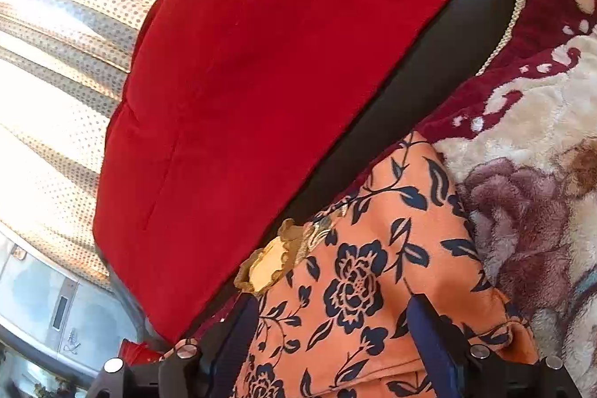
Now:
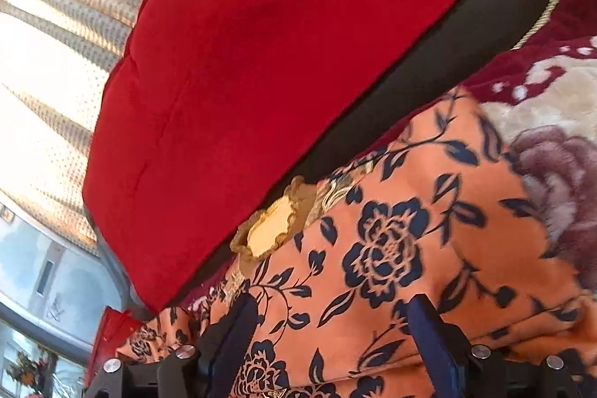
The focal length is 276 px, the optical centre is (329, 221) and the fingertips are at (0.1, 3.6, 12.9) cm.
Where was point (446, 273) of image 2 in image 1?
[399, 305]
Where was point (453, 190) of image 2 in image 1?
[405, 234]
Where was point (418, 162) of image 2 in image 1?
[380, 207]
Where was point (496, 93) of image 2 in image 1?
[456, 127]
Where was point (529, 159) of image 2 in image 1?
[479, 195]
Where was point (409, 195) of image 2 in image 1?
[371, 238]
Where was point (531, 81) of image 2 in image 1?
[489, 111]
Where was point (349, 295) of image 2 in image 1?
[329, 324]
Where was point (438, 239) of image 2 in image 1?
[393, 276]
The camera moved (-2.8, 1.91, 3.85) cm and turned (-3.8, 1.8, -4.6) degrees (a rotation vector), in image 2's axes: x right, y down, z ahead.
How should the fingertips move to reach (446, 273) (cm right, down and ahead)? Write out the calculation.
Match in image 1: (399, 305)
Lens distortion: too large to triangulate
Depth ~ 14.4 cm
Right of the camera ~ 6.6 cm
Down from the camera ~ 2.9 cm
Offset = (right, down, depth) - fingertips = (6.6, 2.9, 14.4) - (0.1, 3.6, 12.9) = (6.5, -0.7, 1.5) cm
If I closed now, would that point be between the fingertips? no
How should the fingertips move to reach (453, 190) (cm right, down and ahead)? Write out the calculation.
Match in image 1: (405, 234)
Lens distortion: too large to triangulate
Depth ~ 15.9 cm
Right of the camera ~ 7.8 cm
Down from the camera ~ -1.9 cm
Offset = (right, down, depth) - fingertips = (7.8, -1.9, 15.9) - (0.1, 3.6, 12.9) = (7.7, -5.5, 3.0) cm
If I closed now, would that point be between the fingertips? no
